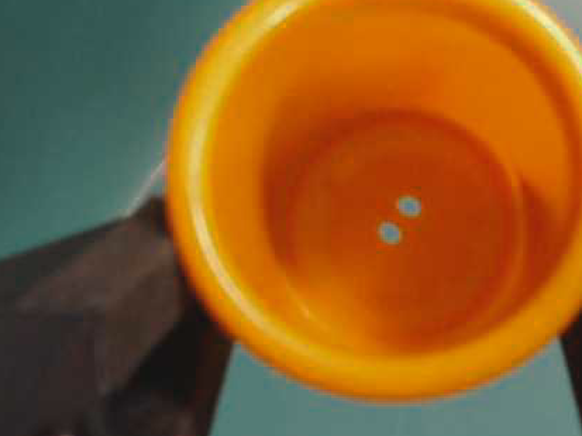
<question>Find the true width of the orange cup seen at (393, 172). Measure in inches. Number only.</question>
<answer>2.2</answer>
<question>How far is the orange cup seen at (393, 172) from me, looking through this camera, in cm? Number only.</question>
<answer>15.8</answer>
